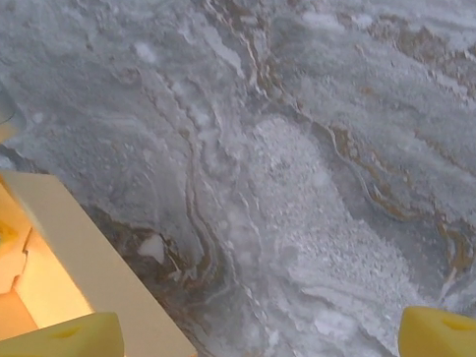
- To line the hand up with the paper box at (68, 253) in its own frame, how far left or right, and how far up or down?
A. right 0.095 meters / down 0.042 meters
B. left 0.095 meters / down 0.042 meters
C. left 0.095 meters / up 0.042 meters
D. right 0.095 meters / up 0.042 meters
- B
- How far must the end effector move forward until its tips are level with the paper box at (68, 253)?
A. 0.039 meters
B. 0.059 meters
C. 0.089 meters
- C
